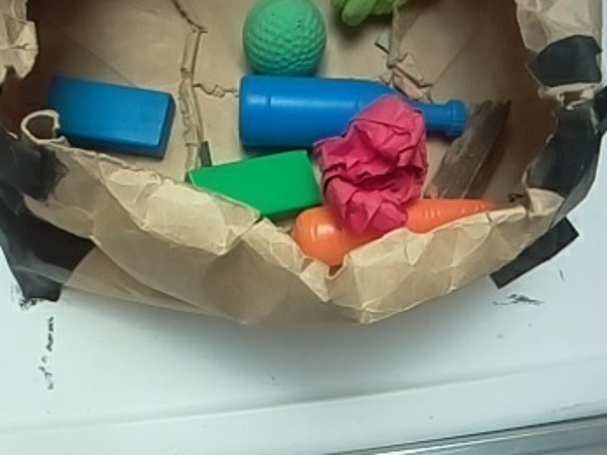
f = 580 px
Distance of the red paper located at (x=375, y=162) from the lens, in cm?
That's 24.4cm.

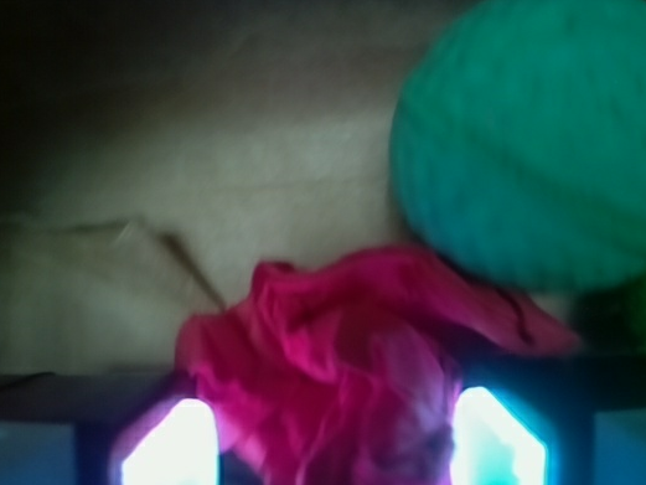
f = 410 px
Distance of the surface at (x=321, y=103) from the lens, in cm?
That's 6.3cm.

